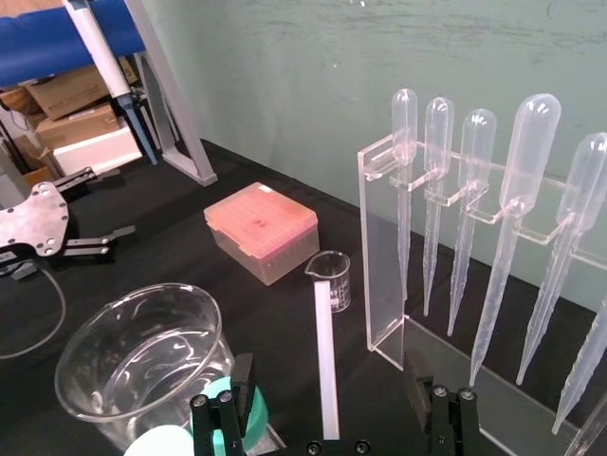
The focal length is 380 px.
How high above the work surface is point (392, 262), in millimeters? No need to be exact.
89
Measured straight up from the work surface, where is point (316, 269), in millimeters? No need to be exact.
35
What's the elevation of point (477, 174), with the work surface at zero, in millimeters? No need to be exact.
189
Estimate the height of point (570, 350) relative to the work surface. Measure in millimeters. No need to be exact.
0
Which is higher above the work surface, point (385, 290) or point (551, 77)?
point (551, 77)
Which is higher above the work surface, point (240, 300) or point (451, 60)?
point (451, 60)
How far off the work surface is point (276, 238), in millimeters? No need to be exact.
50
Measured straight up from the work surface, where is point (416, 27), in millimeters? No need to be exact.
160
